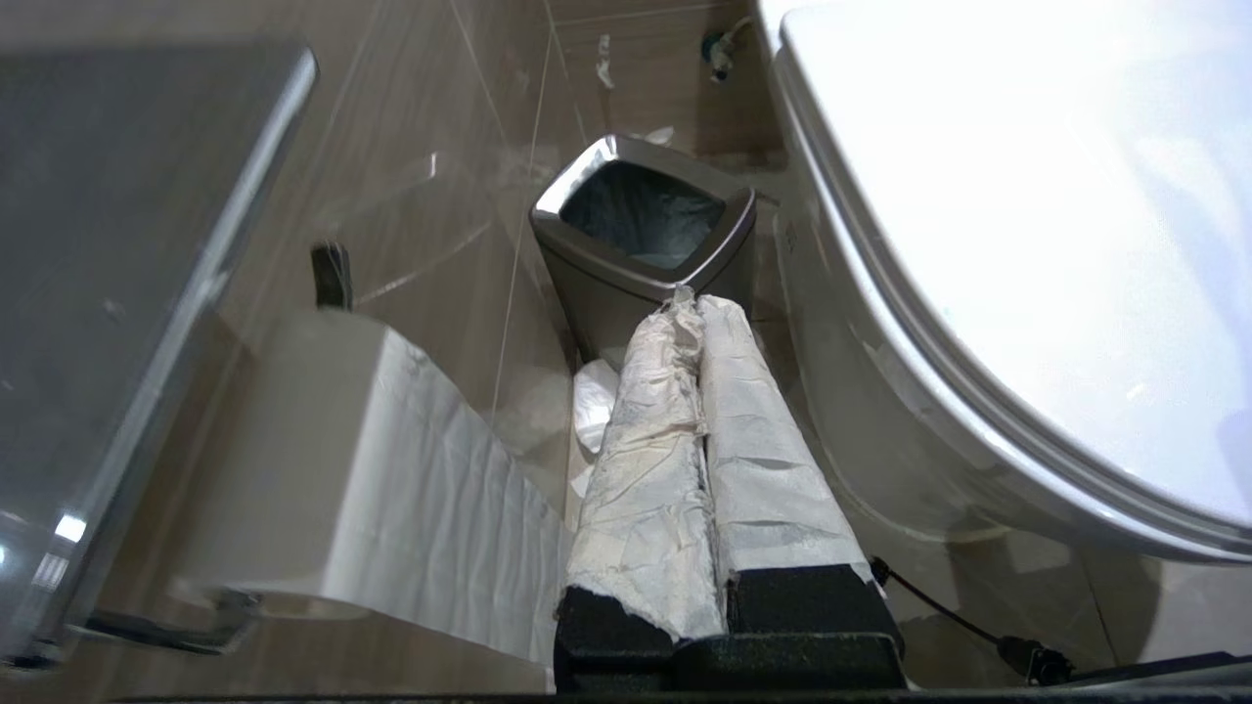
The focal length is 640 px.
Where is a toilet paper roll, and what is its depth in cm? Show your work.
Pixel: (372, 511)
Opposite edges: (362, 613), (409, 344)
Apparent span = √((409 − 362)² + (613 − 344)²) = 273 px
True span ≈ 10.1 cm
Distance from the camera = focal length × true span / apparent span = 640 × 10.1 / 273 = 23.7 cm
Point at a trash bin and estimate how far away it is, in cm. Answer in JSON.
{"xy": [641, 216], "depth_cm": 79.1}
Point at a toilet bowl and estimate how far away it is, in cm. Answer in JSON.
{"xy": [1014, 242], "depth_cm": 40.8}
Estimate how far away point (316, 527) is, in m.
0.203
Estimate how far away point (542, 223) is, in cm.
68.8
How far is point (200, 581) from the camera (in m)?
0.191
